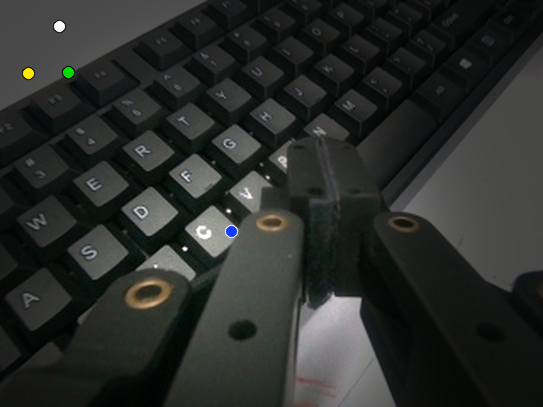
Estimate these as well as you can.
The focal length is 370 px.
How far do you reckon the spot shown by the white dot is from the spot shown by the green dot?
3.5 centimeters.

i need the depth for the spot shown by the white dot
19.2 centimeters.

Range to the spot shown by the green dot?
17.6 centimeters.

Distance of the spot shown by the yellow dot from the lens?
17.4 centimeters.

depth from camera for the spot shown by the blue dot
11.7 centimeters.

